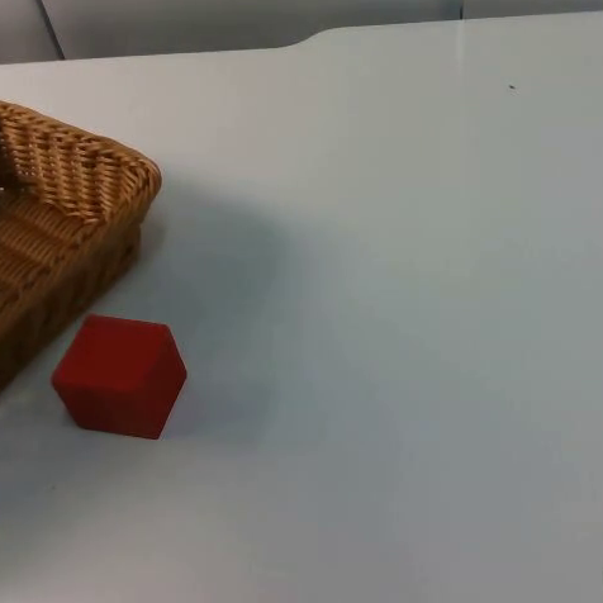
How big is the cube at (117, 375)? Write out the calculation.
True size ≈ 7.2 cm
Opposite edges: (57, 366), (183, 385)
Apparent size = sqrt((183 - 57)^2 + (385 - 366)^2) = 127 px
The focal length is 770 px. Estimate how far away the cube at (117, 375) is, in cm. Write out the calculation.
Distance = focal length * true size / apparent size = 770 * 7.2 / 127 = 43.7 cm
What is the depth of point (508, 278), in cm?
52.2
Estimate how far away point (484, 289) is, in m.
0.52
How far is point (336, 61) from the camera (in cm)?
70.3
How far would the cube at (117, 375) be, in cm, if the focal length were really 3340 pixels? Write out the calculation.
Distance = focal length * true size / apparent size = 3340 * 7.2 / 127 = 189.4 cm
